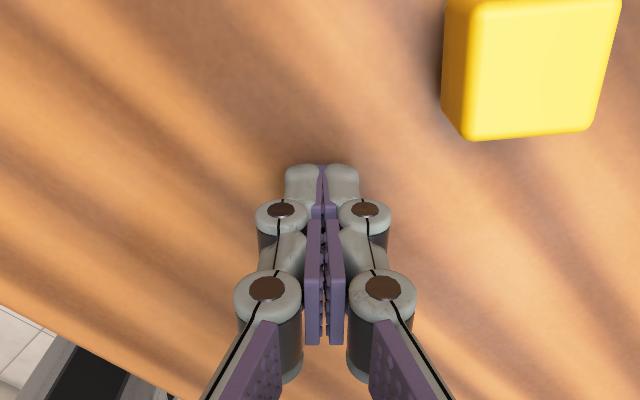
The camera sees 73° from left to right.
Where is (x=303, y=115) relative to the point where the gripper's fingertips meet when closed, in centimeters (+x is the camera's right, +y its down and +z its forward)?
(-0.6, -3.3, 0.1)

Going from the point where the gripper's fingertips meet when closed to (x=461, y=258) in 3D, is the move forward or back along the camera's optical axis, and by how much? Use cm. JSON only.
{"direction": "forward", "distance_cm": 3.3}

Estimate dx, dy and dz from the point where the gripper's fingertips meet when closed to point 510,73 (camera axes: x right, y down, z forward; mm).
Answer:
(47, -37, -33)

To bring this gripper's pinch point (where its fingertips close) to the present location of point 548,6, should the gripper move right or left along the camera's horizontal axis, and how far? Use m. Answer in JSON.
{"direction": "right", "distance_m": 0.052}

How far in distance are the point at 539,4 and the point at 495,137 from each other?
0.109ft

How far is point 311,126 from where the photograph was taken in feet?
0.470

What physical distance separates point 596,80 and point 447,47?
0.126 feet

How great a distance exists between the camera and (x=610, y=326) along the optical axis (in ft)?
0.634

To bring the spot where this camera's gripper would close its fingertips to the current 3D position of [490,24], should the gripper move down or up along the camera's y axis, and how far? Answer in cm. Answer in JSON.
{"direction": "up", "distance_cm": 4.7}

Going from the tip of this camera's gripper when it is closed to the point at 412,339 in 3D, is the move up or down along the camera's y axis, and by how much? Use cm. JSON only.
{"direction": "down", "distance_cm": 2.1}

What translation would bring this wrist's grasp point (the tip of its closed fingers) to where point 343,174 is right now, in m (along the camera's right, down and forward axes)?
(0.007, -0.014, -0.001)

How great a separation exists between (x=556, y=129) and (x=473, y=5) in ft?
0.132

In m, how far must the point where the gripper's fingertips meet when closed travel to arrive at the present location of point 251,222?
0.035

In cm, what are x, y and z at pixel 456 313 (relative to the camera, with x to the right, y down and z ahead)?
(6.0, 5.0, 18.8)

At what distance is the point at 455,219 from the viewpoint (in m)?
0.163

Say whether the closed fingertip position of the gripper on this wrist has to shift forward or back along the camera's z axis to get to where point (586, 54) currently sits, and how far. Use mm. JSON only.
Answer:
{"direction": "back", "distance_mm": 35}

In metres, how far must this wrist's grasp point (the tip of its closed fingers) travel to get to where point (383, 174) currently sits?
0.029

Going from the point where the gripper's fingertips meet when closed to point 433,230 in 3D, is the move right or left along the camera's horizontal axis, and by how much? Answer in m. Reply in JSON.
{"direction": "right", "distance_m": 0.043}

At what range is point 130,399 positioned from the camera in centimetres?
61.8

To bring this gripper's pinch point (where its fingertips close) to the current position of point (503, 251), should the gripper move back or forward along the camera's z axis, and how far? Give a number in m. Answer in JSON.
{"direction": "forward", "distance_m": 0.031}
